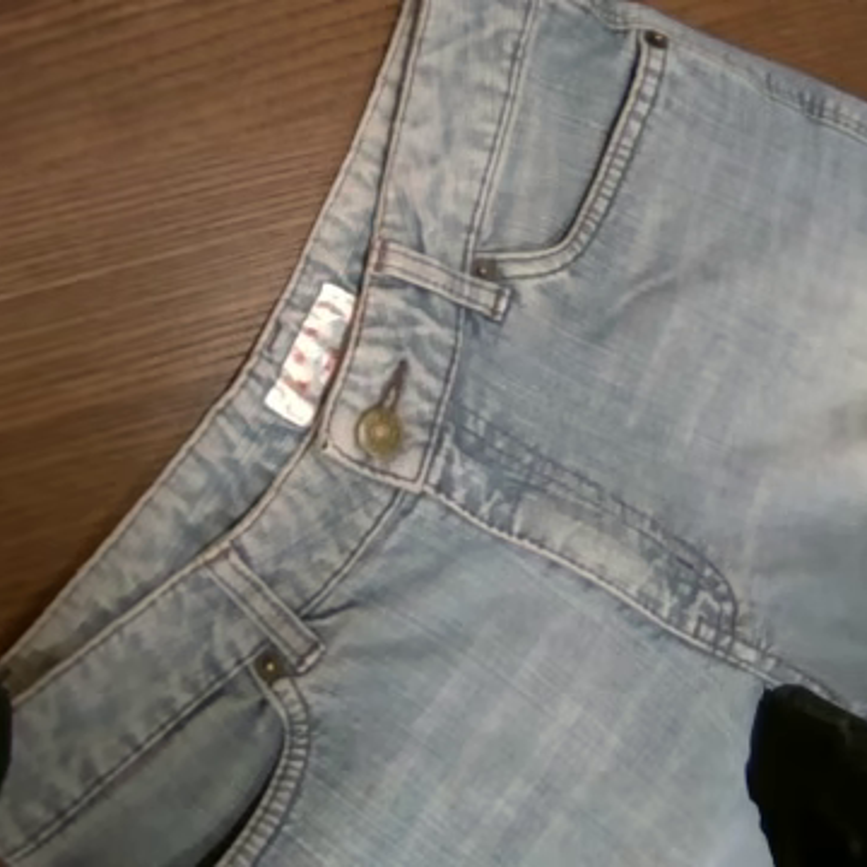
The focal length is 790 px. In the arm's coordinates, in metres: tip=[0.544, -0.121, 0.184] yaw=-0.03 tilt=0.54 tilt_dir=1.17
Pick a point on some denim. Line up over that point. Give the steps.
Denim: pixel (764, 470)
Spot straight below the gripper: (270, 553)
Offset right in the image ≈ 0.199 m
Offset up in the image ≈ 0.032 m
Image right, in the arm's axes = (cos(yaw), sin(yaw)) = (cos(-0.03), sin(-0.03)) = (1.000, -0.030)
Image up, in the arm's axes = (-sin(yaw), cos(yaw)) = (0.030, 1.000)
Move = offset right * image right + offset up * image up = 0.199 * (1.000, -0.030) + 0.032 * (0.030, 1.000) = (0.200, 0.026) m
Goal = tip + move = (0.544, -0.121) + (0.200, 0.026) = (0.744, -0.095) m
Distance to move = sqrt(0.200^2 + 0.026^2) = 0.202 m
Lined up before the move (within 0.02 m)? 0.202 >= 0.02, so no
